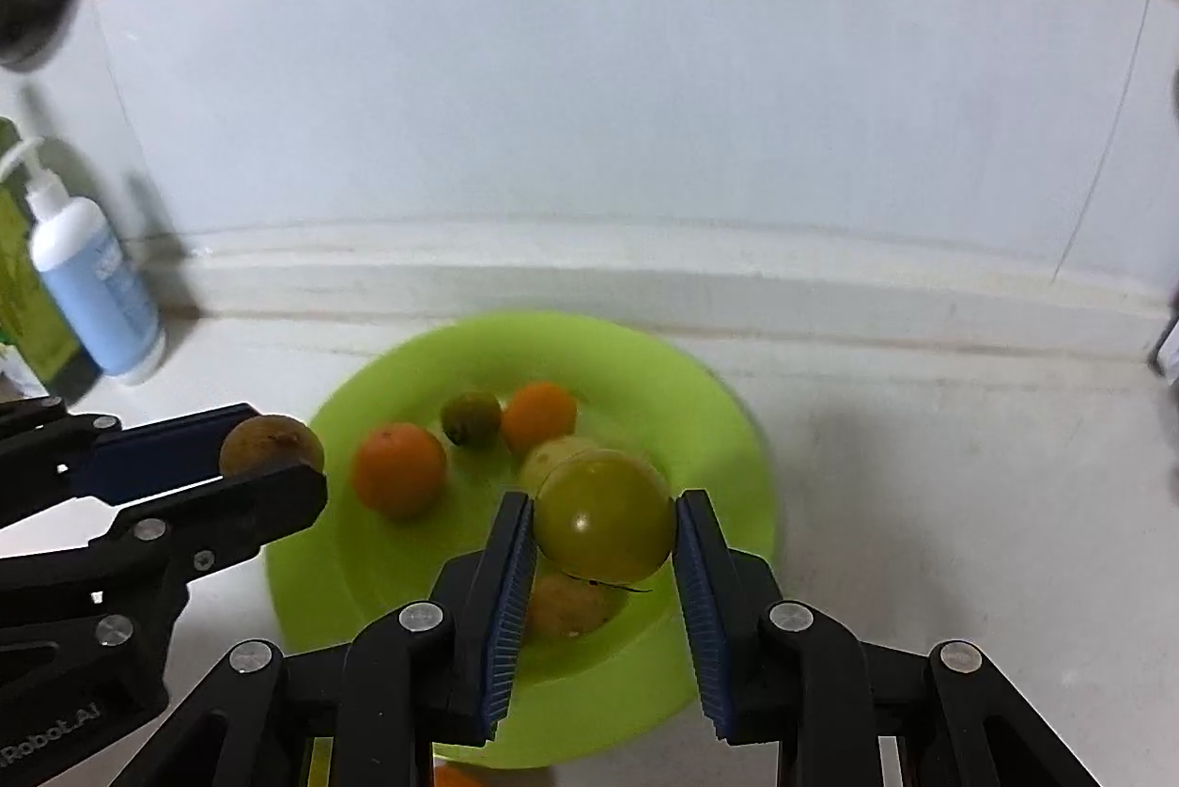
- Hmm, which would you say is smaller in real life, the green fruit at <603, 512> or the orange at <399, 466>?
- the green fruit
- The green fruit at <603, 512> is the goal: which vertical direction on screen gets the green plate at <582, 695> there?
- up
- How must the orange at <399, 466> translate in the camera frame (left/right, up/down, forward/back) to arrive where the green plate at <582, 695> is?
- right 76 mm / down 75 mm / back 45 mm
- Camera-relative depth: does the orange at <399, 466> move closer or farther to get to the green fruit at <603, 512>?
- closer
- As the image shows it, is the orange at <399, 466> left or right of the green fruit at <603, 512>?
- left
